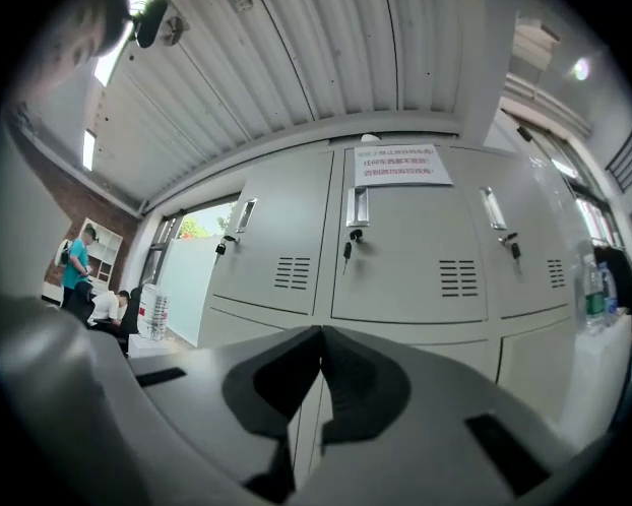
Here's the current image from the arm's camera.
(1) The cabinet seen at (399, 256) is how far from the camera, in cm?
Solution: Around 23.5 cm.
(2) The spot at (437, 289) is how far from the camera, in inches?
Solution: Maybe 7.8 in.
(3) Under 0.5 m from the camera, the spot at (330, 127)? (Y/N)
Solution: N
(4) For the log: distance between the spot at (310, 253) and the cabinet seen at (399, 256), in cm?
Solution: It comes to 15.9 cm.
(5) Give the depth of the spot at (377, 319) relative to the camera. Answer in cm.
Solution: I'd say 21.4 cm.
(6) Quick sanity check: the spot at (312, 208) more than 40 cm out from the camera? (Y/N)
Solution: N
